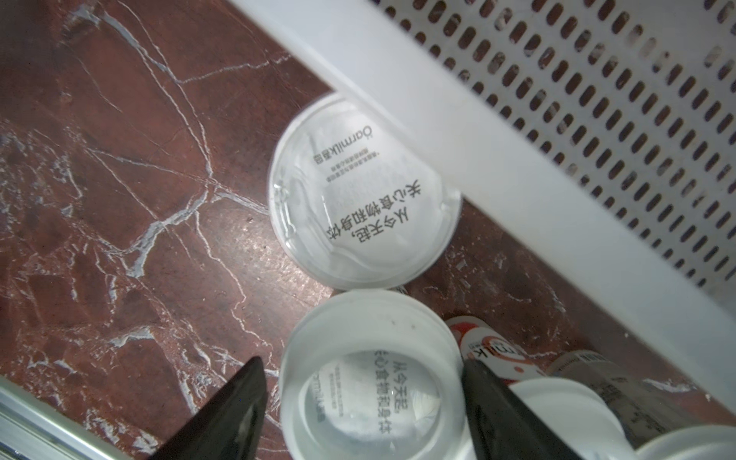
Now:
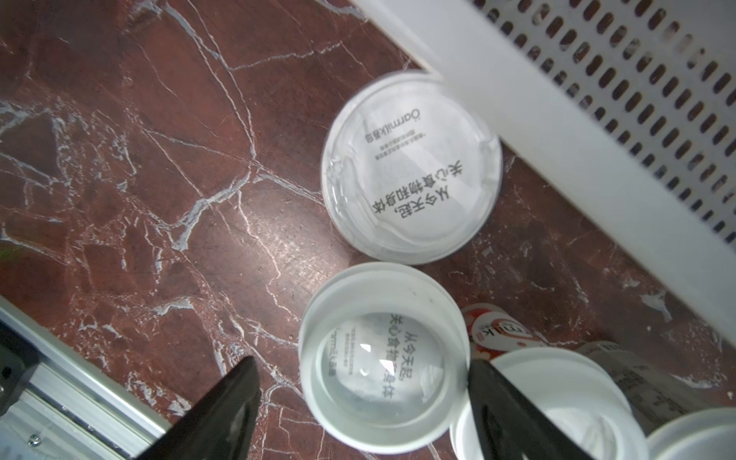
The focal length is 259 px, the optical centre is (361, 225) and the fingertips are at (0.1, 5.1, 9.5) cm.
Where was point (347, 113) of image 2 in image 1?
[292, 132]
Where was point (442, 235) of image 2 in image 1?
[405, 260]
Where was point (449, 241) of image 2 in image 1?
[413, 264]
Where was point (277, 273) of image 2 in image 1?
[243, 297]
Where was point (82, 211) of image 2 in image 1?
[24, 239]
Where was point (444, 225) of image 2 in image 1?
[406, 248]
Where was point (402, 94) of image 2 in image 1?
[351, 111]
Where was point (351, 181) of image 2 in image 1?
[302, 205]
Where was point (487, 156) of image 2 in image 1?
[443, 178]
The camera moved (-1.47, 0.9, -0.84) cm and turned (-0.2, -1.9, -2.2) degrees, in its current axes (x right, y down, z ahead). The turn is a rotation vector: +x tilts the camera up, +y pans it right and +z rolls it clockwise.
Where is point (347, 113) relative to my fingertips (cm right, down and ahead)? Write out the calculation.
In image 1: (292, 132)
Lens distortion: small
With the camera's turn undone = (292, 132) rotated by (0.2, 1.9, 2.2) degrees = (305, 129)
Shift in x = 305 - 347 = -42 px
Pixels from centre = 305 - 361 = -56 px
Depth = (focal length * move right - pixels from centre * move ahead) / shift = (259 * (-1.47) - (-56) * (-0.84)) / (-42) = (-380.73 - 47.04) / (-42) = -427.77 / (-42) = 10.2 cm
Right of the camera: about -0.5 cm
Down from the camera: about -4.1 cm
From the fingertips = (right, down, depth) - fingertips = (-0.5, -4.1, 10.2) - (0.1, 5.1, 9.5) = (-0.6, -9.2, 0.7) cm
Would the fingertips close on that exact spot? no
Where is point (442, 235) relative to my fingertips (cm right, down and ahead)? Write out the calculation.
In image 1: (405, 260)
Lens distortion: small
With the camera's turn undone = (405, 260) rotated by (0.2, 1.9, 2.2) degrees = (412, 261)
Shift in x = 412 - 442 = -30 px
Pixels from centre = 412 - 361 = 51 px
Depth = (focal length * move right - pixels from centre * move ahead) / shift = (259 * (-1.47) - 51 * (-0.84)) / (-30) = (-380.73 - (-42.84)) / (-30) = -337.89 / (-30) = 11.3 cm
Right of the camera = (x - centre x) * depth / focal length = (442 - 361) * 11.3 / 259 = 3.5 cm
Down from the camera = (y - centre y) * depth / focal length = (235 - 225) * 11.3 / 259 = 0.4 cm
From the fingertips = (right, down, depth) - fingertips = (3.5, 0.4, 11.3) - (0.1, 5.1, 9.5) = (3.4, -4.7, 1.8) cm
Would the fingertips close on that exact spot? no
